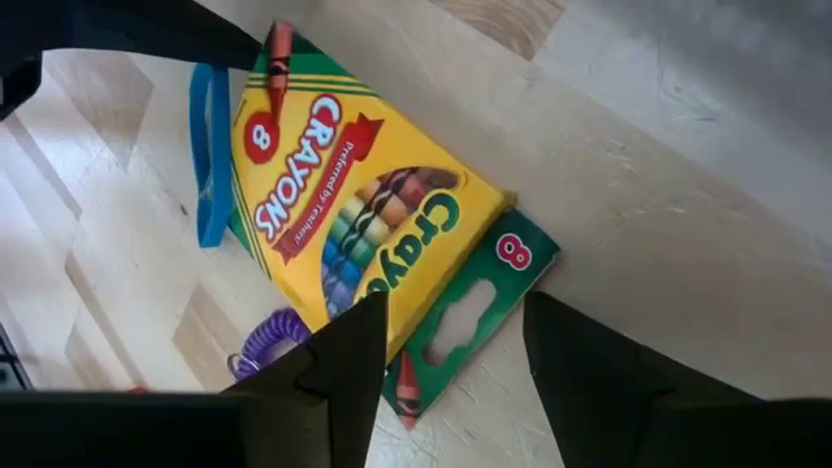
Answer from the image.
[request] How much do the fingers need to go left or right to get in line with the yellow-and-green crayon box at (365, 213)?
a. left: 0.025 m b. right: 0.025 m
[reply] a.
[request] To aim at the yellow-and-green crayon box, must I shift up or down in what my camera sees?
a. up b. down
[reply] a.
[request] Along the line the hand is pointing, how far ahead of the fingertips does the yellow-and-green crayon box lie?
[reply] 0.020 m
